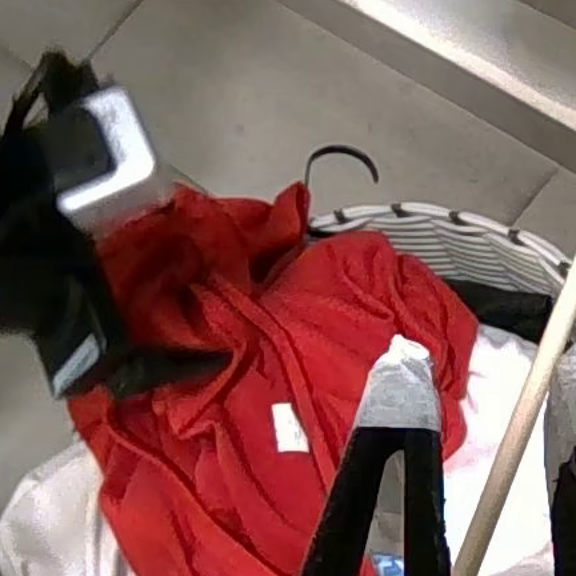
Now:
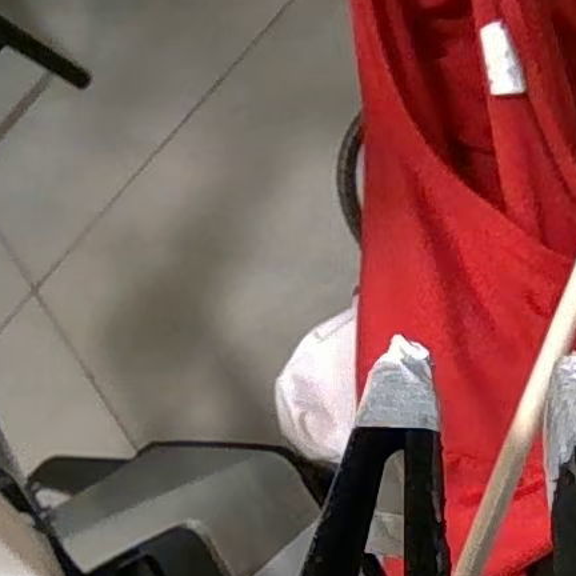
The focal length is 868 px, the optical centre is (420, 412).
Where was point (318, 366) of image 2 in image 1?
[39, 508]
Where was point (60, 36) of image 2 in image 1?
out of view
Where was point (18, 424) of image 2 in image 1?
out of view
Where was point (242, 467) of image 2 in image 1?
out of view
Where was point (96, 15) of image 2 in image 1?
out of view
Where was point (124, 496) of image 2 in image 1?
out of view
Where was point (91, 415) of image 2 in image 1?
out of view
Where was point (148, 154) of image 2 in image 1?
out of view
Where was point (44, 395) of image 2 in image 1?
out of view
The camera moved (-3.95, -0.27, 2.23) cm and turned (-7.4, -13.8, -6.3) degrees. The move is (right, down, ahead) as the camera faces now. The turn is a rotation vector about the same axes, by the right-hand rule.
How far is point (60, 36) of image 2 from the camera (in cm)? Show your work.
Same point in image 1: out of view, so can't triangulate
Depth ≈ 131.1 cm
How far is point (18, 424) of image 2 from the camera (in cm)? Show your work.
Same point in image 1: out of view, so can't triangulate
Depth ≈ 124.9 cm
